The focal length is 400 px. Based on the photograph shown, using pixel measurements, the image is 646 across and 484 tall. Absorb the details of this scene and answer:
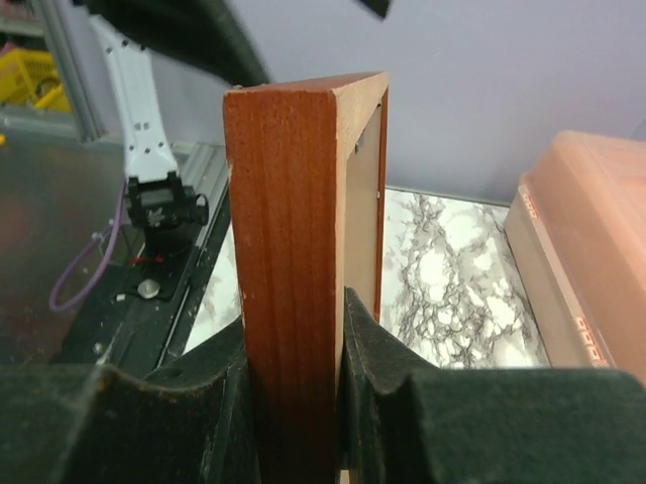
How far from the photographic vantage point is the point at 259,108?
71mm

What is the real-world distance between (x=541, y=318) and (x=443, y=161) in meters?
0.37

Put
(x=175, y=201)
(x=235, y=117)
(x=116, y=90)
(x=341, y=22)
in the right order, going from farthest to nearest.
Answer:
(x=341, y=22) → (x=175, y=201) → (x=116, y=90) → (x=235, y=117)

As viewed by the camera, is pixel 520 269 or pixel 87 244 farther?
pixel 520 269

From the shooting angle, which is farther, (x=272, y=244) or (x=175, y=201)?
(x=175, y=201)

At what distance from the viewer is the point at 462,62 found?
0.67m

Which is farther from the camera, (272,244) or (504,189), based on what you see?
(504,189)

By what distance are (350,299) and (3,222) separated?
2.339 feet

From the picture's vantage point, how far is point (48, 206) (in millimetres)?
650

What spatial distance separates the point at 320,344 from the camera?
8.4cm

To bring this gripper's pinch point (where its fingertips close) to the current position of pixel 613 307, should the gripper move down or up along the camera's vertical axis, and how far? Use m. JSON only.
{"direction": "down", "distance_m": 0.052}

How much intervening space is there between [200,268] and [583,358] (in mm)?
530

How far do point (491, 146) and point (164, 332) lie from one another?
0.68 meters

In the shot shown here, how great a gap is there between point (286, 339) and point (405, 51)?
0.69 metres

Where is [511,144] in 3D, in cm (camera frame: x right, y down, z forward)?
(36.4, -19.5, 77.3)

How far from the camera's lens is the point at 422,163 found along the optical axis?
82.0 centimetres

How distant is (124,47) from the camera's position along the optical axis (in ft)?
1.44

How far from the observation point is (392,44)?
660 millimetres

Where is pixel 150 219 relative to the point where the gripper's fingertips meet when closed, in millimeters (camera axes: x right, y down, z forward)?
(-228, -53, 380)

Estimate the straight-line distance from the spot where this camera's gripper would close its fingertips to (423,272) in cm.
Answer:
53.4

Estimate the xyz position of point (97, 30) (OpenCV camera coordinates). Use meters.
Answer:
(-0.250, -0.234, 0.429)

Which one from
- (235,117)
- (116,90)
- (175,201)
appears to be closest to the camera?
(235,117)

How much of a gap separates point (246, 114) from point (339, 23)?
666 mm

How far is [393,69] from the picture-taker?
68.8 cm

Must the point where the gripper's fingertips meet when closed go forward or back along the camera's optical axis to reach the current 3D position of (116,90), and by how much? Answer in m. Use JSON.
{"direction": "forward", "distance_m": 0.301}

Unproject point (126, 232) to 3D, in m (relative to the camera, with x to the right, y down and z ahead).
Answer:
(-0.322, -0.019, 0.637)

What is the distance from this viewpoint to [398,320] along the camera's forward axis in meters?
0.59
